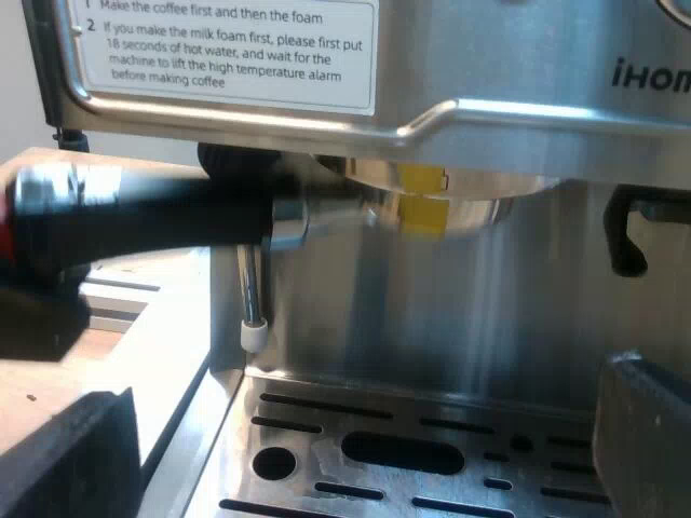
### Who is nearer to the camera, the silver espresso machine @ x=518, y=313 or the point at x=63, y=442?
The point at x=63, y=442.

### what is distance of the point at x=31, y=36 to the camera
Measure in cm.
15.3 cm.

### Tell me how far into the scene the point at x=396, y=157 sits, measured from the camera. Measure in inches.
6.2 in.

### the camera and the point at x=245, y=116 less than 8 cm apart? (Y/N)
N.

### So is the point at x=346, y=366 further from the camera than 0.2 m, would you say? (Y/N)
Y.

